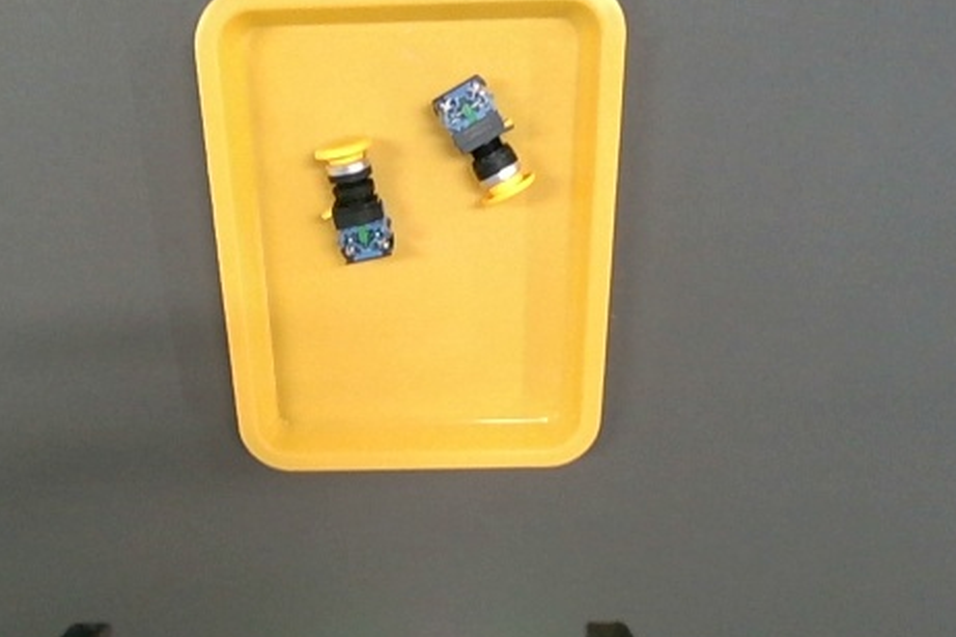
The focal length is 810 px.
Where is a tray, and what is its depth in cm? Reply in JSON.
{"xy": [403, 368], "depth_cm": 60.7}
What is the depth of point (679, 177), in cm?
54.8
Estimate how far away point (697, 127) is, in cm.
53.5
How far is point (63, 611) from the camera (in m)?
0.70
